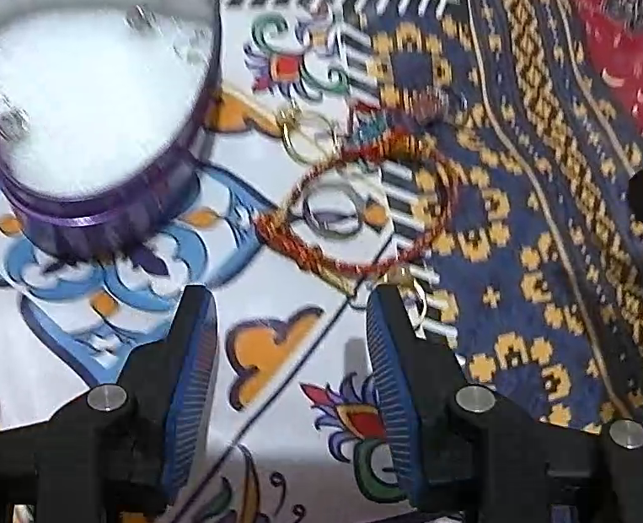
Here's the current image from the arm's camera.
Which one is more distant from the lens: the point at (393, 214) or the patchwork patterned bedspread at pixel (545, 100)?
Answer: The patchwork patterned bedspread at pixel (545, 100), I'd say.
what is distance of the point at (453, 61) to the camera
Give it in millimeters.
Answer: Approximately 223 millimeters.
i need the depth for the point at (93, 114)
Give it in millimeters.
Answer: 143 millimeters or so.
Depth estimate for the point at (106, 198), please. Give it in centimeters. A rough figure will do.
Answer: The point at (106, 198) sits about 13 centimeters away.
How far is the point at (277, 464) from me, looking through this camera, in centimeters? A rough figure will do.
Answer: Close to 12 centimeters.
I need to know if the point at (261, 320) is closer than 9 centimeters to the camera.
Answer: Nope
